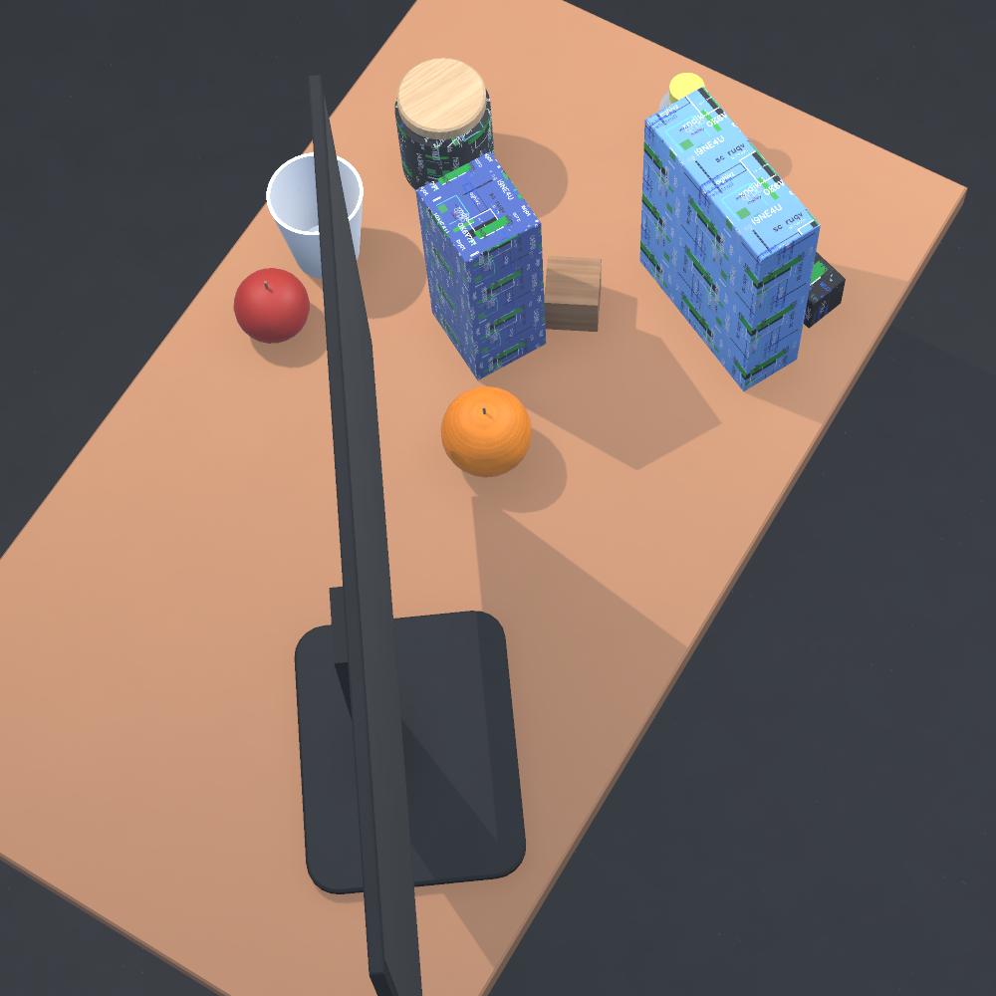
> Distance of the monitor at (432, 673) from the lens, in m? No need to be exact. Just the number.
1.8
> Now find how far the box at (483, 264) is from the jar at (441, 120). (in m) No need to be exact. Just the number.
0.2
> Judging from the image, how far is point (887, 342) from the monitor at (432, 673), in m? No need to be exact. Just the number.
1.1
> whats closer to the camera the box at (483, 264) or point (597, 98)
box at (483, 264)
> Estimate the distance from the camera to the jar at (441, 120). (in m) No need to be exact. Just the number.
1.9
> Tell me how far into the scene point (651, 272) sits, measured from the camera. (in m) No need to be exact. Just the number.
1.9
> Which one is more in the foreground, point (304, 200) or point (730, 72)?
point (304, 200)
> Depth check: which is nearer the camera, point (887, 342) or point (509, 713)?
point (509, 713)
